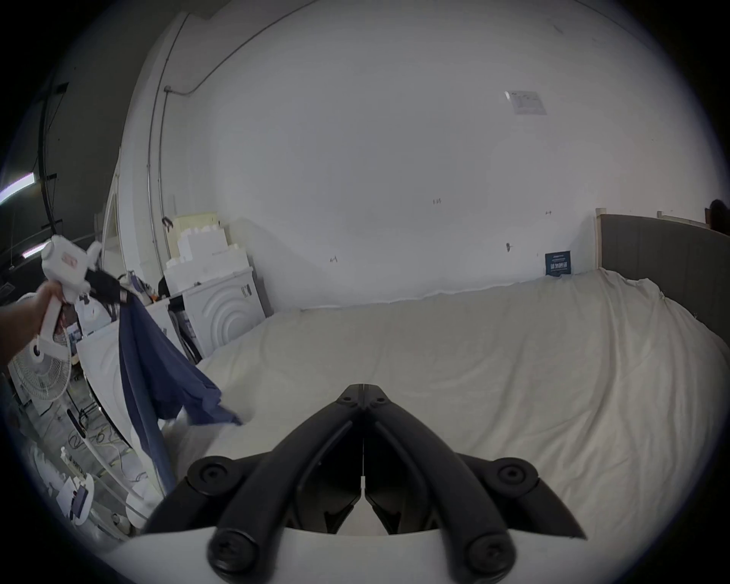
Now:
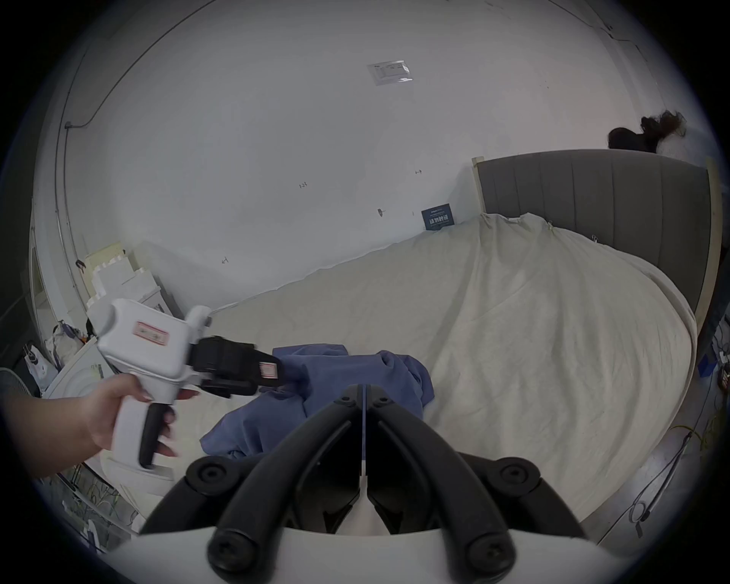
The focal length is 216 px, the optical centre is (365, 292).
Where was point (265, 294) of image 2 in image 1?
[378, 306]
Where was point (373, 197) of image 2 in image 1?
[504, 229]
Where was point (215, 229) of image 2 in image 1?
[330, 225]
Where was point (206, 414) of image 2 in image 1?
hidden
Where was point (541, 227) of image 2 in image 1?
[657, 295]
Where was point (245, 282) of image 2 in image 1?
[351, 287]
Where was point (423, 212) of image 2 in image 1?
[546, 255]
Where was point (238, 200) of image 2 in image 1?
[363, 201]
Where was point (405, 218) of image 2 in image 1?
[529, 258]
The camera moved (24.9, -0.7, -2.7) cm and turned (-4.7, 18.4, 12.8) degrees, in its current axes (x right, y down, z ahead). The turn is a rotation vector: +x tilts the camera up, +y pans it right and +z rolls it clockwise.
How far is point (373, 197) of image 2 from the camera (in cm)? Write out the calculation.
Same point in image 1: (504, 229)
Lens distortion: too large to triangulate
Depth ~ 108.2 cm
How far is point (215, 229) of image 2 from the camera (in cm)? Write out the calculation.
Same point in image 1: (330, 225)
Lens distortion: too large to triangulate
Depth ~ 107.1 cm
